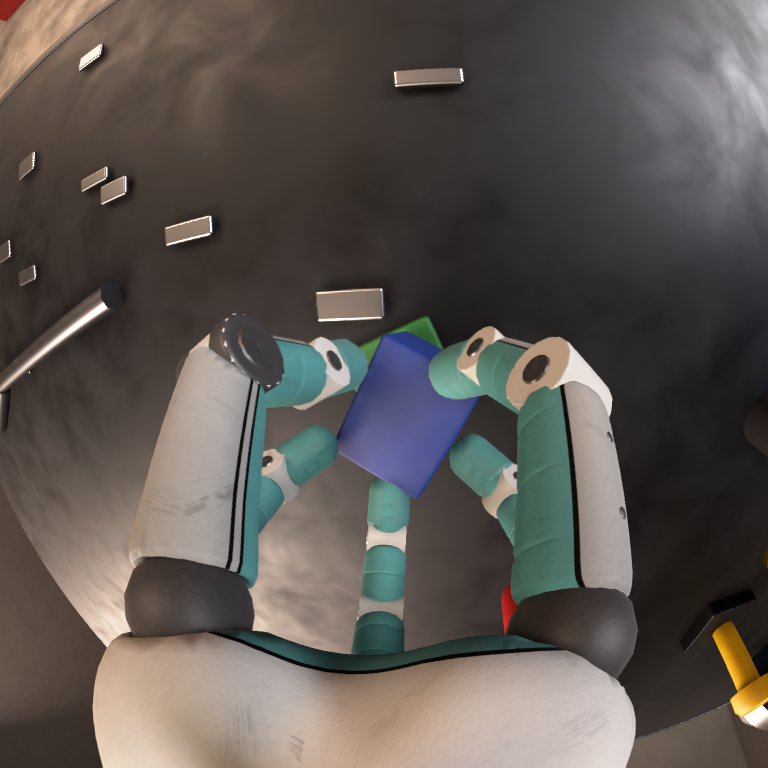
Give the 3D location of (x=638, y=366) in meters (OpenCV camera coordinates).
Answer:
(0.137, -0.009, 0.164)

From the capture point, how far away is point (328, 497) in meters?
0.219

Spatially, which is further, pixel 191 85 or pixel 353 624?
pixel 353 624

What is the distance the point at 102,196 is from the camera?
6.67 inches

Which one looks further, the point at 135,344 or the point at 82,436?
the point at 82,436

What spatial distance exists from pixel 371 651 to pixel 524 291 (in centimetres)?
16.5

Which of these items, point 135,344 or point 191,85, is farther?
point 135,344

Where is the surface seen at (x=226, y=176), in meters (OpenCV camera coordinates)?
(-0.085, -0.112, 0.164)

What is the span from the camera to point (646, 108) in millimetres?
117

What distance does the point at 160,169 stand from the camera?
16.6 centimetres

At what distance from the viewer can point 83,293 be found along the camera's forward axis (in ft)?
0.661

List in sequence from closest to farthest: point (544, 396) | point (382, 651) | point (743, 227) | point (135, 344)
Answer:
point (544, 396) < point (382, 651) < point (743, 227) < point (135, 344)

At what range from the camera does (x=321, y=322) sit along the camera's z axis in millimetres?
183

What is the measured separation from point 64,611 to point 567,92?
407.5 cm

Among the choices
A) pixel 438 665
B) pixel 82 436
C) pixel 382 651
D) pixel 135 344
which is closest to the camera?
pixel 438 665

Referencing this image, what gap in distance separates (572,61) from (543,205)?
0.088 metres

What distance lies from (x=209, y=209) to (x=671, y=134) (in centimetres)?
25.7

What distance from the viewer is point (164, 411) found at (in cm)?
22.0

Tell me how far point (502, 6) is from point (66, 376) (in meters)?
0.403

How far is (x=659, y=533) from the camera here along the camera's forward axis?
194mm

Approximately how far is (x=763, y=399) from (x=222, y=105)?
0.378 metres

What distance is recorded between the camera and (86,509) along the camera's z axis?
289 mm

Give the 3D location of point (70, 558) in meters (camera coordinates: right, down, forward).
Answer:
(-0.459, 0.255, 0.352)
